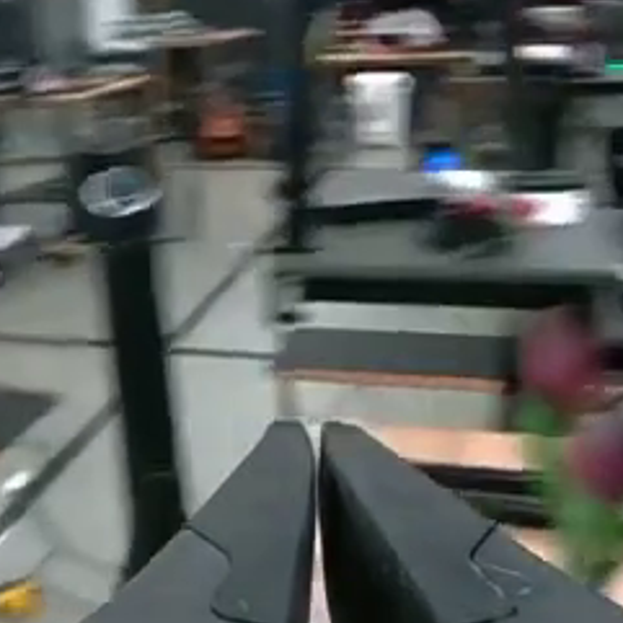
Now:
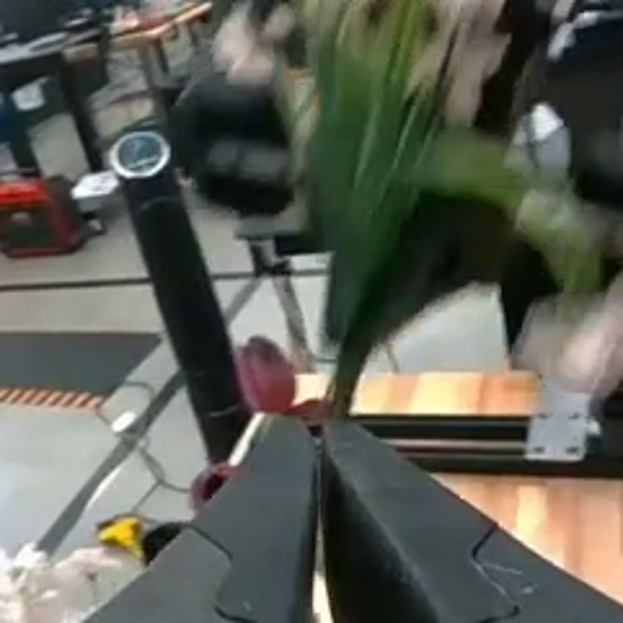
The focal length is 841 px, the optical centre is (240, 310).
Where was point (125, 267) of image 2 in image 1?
[23, 323]
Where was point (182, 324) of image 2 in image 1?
[130, 375]
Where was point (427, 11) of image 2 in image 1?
out of view
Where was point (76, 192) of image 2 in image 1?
out of view
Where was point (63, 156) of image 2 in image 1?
out of view
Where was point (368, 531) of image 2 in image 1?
on the gripper
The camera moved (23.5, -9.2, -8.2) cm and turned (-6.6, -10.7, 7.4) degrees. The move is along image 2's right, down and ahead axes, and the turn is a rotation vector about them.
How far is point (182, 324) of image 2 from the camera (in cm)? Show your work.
In image 1: (130, 375)
Lens distortion: small
With the camera's turn undone = (130, 375) rotated by (6.6, 10.7, -7.4) degrees = (291, 281)
Parallax in x = 291 - 182 = 109 px
Pixels from centre = 291 - 240 = 51 px
Depth = (focal length * move right - pixels from centre * move ahead) / parallax = (841 * 23.5 - 51 * (-8.2)) / 109 = (19763.5 - (-418.2)) / 109 = 20181.7 / 109 = 185.2 cm
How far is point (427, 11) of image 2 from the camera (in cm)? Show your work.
In image 1: out of view, so can't triangulate
Depth by eye ~ 21.1 cm
